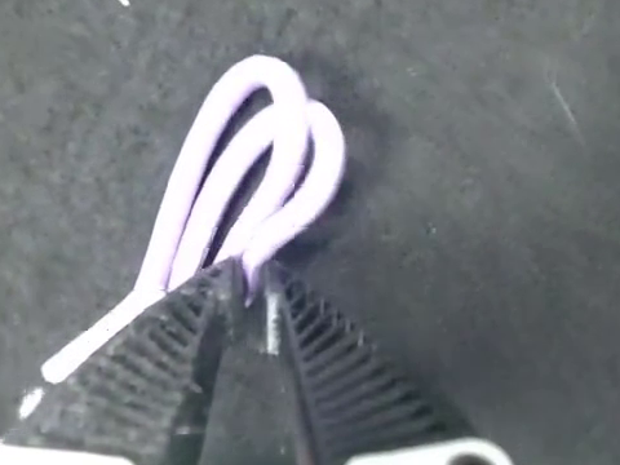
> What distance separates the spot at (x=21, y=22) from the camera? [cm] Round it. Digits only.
12
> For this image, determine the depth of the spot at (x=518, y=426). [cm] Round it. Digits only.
14
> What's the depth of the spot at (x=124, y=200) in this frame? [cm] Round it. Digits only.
13
